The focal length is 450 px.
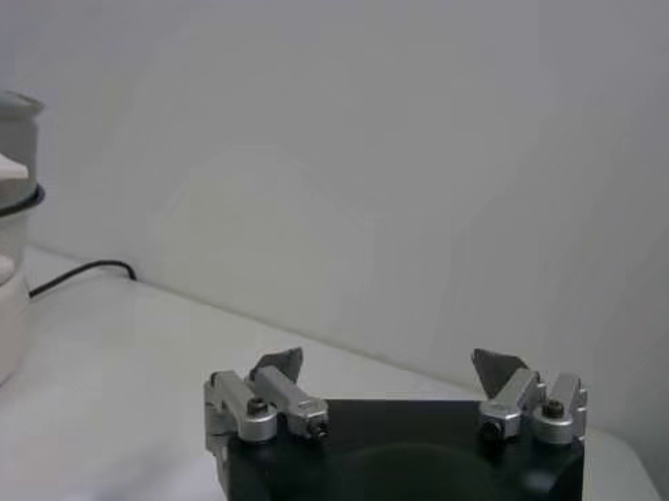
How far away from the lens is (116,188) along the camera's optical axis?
629 millimetres

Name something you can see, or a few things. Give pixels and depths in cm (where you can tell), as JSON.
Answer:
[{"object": "white table", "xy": [132, 368], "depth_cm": 43.1}, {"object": "black cable", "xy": [68, 275]}]

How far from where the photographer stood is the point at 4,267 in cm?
29.4

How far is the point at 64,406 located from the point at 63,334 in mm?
128

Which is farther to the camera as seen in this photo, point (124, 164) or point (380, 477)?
point (124, 164)

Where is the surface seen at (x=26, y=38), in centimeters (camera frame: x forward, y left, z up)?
(63.4, 40.8, 28.2)

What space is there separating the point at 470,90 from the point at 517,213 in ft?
0.442

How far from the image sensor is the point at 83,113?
2.049ft

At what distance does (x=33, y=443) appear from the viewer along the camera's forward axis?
323 mm

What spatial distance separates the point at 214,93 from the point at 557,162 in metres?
0.398

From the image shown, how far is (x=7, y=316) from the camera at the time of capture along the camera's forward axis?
35.8 cm

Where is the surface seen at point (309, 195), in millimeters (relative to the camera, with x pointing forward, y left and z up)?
(535, 27, 65)

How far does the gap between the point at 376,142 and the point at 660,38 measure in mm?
282

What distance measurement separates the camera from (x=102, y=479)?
0.987 ft

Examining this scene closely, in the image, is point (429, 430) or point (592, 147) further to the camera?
point (592, 147)

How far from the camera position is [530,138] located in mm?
442

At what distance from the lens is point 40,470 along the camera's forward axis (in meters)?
0.301

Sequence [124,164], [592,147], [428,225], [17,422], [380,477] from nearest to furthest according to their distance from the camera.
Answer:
[380,477] < [17,422] < [592,147] < [428,225] < [124,164]
